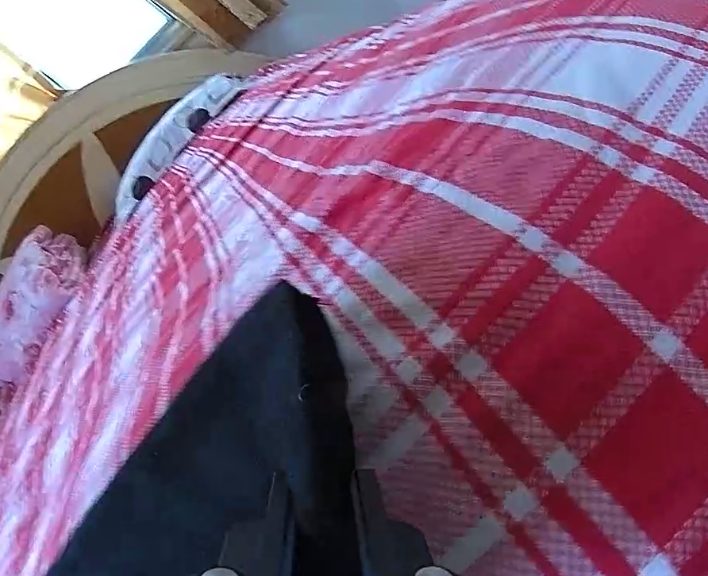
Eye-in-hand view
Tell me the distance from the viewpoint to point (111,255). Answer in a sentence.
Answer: In this image, the depth of point (111,255) is roughly 109.5 centimetres.
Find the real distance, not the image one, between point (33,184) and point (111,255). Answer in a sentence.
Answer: The distance separating point (33,184) and point (111,255) is roughly 76.4 centimetres.
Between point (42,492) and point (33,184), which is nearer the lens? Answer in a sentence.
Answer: Between point (33,184) and point (42,492), the one closer to the camera is point (42,492).
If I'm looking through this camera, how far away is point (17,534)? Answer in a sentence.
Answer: Along the camera's viewing axis, point (17,534) is 40.2 centimetres out.
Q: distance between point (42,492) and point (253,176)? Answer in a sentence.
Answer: The real-world distance between point (42,492) and point (253,176) is approximately 43.0 centimetres.
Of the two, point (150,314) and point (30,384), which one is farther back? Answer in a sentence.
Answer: Of the two, point (150,314) and point (30,384), the farther is point (30,384).
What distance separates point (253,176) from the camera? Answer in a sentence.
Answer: The depth of point (253,176) is 54.8 centimetres.
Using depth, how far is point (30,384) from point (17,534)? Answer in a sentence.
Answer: Point (30,384) and point (17,534) are 68.8 centimetres apart.
